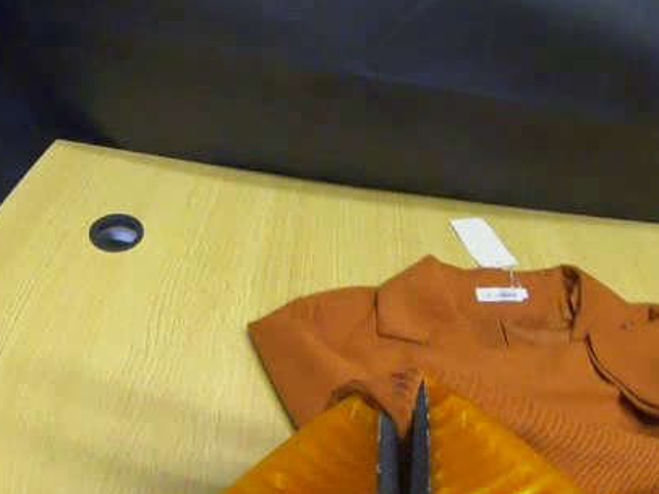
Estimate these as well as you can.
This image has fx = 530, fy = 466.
How much farther off is the white tag at pixel column 481, row 242 than the wooden table at pixel column 62, row 358?
Answer: 161 mm
Determine whether the rust-orange garment at pixel column 515, row 358 or the spot at column 344, row 140 is closer to the camera.
Answer: the rust-orange garment at pixel column 515, row 358
From the camera's point of view, is the spot at column 276, row 130 more than 600 mm away? Yes or no?
Answer: no
If I'm looking through this camera, how far away is the spot at column 298, row 449?
Answer: 116 mm
